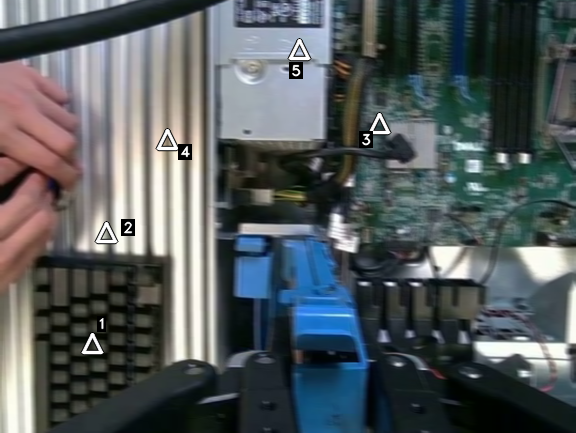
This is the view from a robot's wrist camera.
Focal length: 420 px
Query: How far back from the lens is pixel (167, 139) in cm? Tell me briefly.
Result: Pixel (167, 139) appears at a camera distance of 41.6 centimeters.
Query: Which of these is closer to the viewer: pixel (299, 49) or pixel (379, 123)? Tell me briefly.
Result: Comparing how far pixel (299, 49) and pixel (379, 123) are from the camera, the nearer is pixel (299, 49).
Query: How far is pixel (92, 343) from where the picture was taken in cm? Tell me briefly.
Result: From the viewpoint of this photo, pixel (92, 343) is 39.9 centimeters away.
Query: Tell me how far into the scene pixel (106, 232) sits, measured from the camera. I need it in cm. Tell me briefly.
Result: The camera sees pixel (106, 232) at a depth of 42.8 centimeters.
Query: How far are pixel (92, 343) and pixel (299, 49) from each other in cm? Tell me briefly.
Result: The distance separating pixel (92, 343) and pixel (299, 49) is roughly 33.1 centimeters.
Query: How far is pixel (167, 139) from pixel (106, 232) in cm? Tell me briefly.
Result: Pixel (167, 139) and pixel (106, 232) are 11.4 centimeters apart.
